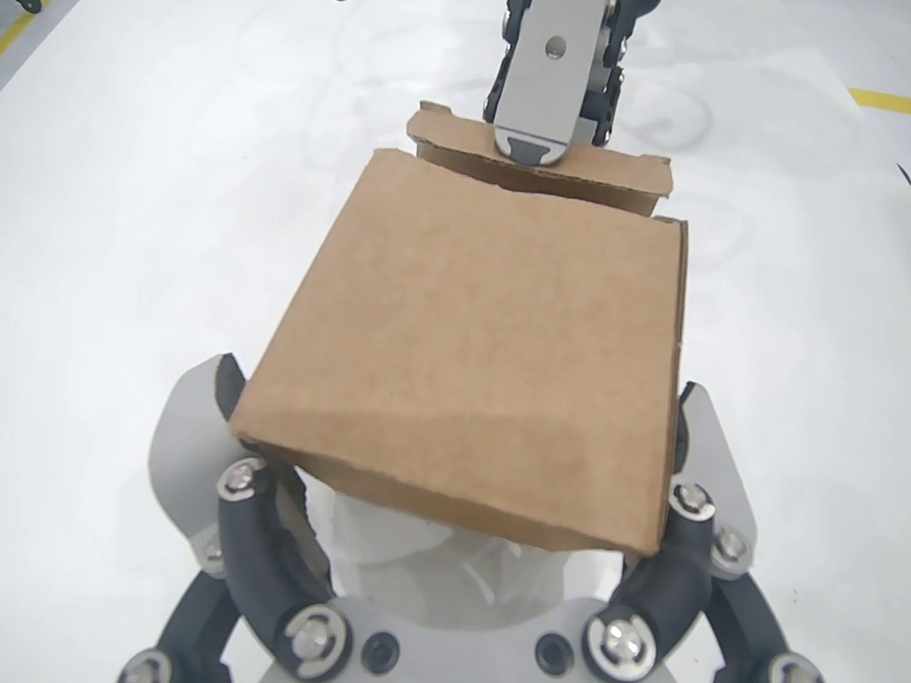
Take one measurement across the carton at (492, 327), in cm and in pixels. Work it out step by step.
Real size ≈ 8.0 cm
Opposite edges: (302, 282), (677, 371)
Apparent size = sqrt((677 - 302)^2 + (371 - 282)^2) = 385 px
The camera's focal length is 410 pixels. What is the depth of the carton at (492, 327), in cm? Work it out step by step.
Distance from the camera = focal length * real size / apparent size = 410 * 8.0 / 385 = 8.5 cm
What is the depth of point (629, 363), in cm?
8.1
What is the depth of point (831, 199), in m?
0.23
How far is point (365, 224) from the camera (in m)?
0.09
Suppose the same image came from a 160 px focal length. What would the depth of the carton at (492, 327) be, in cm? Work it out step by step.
Distance from the camera = focal length * real size / apparent size = 160 * 8.0 / 385 = 3.3 cm
